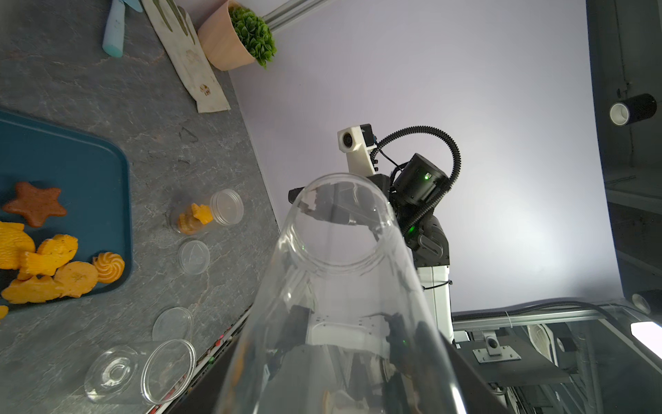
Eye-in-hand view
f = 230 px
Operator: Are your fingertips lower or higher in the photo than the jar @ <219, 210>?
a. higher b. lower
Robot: b.
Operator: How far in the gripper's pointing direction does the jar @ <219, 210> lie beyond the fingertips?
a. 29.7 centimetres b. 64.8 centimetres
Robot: a.
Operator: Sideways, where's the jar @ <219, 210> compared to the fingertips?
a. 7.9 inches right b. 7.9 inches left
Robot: b.
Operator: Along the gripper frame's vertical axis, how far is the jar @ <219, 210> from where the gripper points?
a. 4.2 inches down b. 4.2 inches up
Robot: a.
